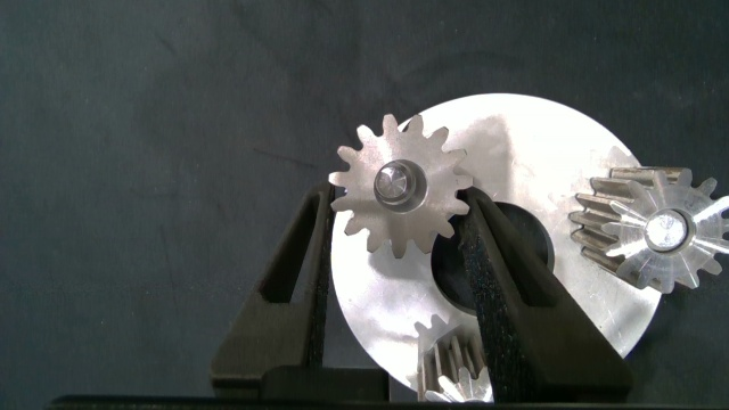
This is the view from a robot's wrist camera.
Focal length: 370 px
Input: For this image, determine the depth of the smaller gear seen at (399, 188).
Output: The smaller gear seen at (399, 188) sits about 4.3 in away.
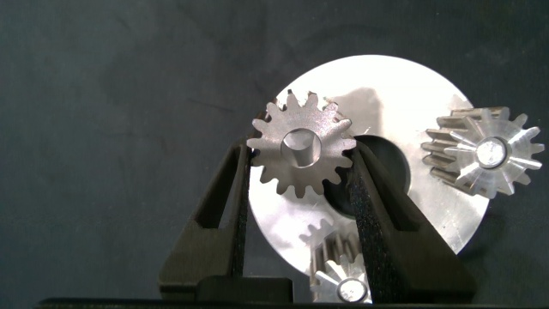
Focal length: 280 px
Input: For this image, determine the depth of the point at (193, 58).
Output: The point at (193, 58) sits about 6.7 in away.
